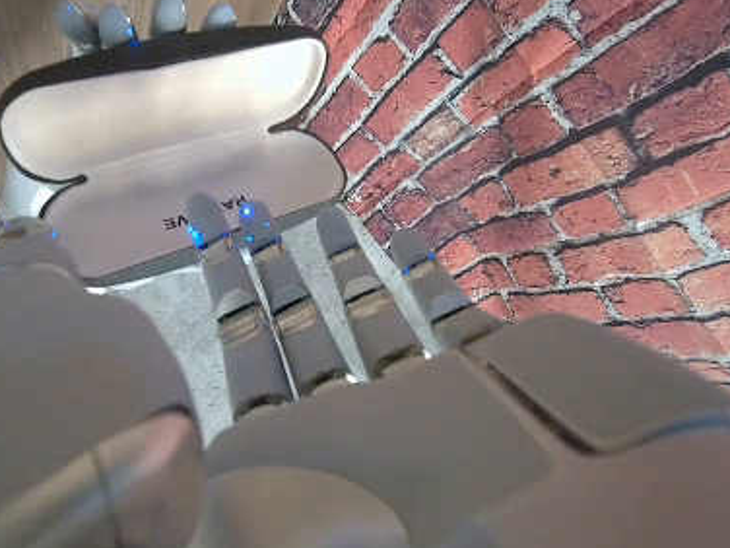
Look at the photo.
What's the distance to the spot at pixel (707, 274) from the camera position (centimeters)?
Roughly 62.4 cm.
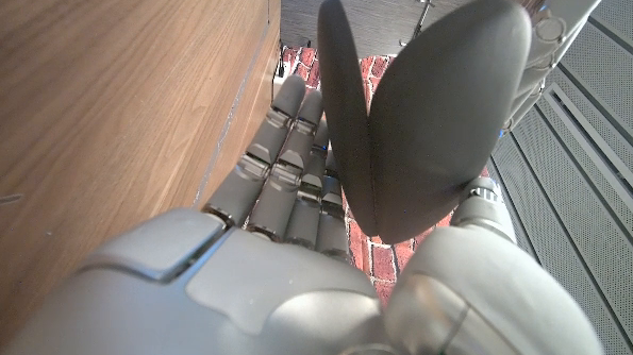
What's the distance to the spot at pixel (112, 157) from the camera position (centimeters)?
Roughly 17.5 cm.
